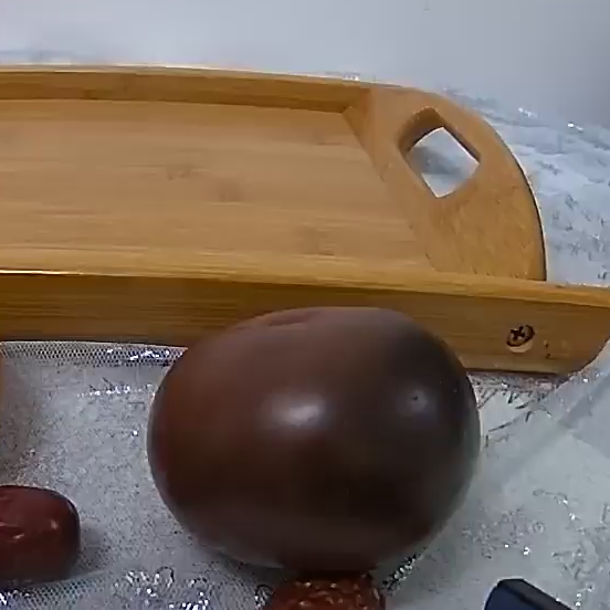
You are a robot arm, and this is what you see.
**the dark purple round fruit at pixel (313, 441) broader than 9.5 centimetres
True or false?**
False.

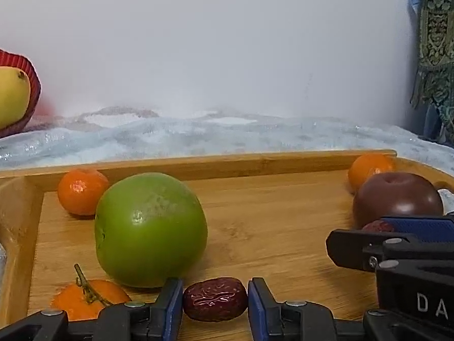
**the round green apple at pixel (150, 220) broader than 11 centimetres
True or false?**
False.

